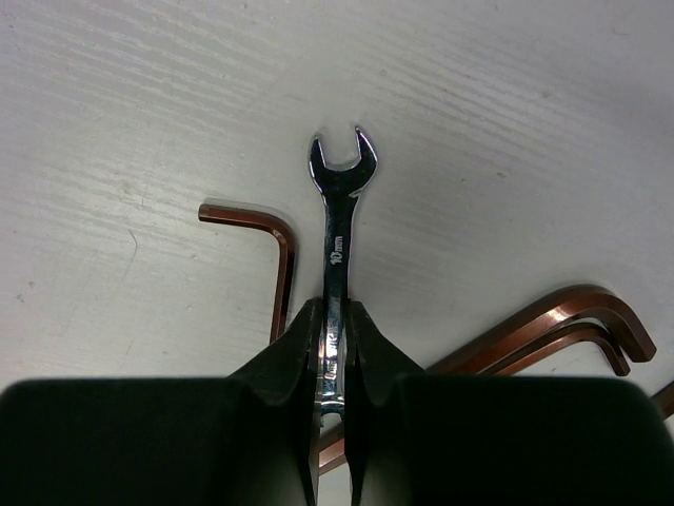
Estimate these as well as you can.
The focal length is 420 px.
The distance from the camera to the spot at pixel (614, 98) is 4.7 inches.
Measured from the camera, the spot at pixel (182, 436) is 1.3 inches away.
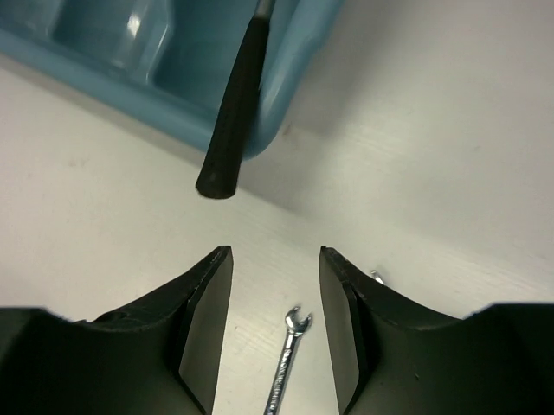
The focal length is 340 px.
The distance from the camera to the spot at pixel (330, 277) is 4.7 inches.
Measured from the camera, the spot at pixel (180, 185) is 12.4 inches away.
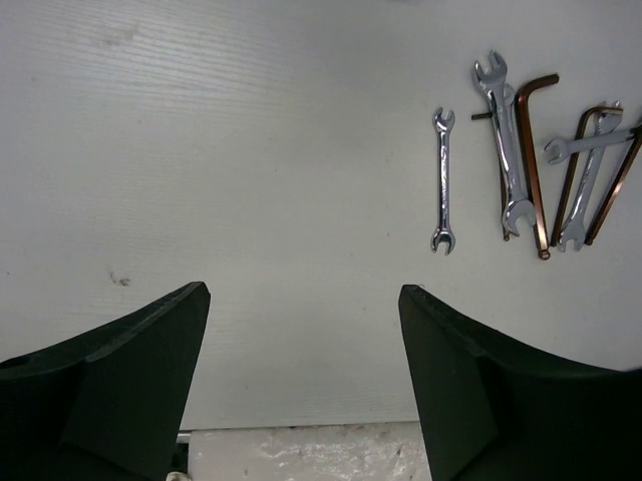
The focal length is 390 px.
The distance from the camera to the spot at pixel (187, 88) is 12.1 inches.
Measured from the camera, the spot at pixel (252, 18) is 12.1 inches away.
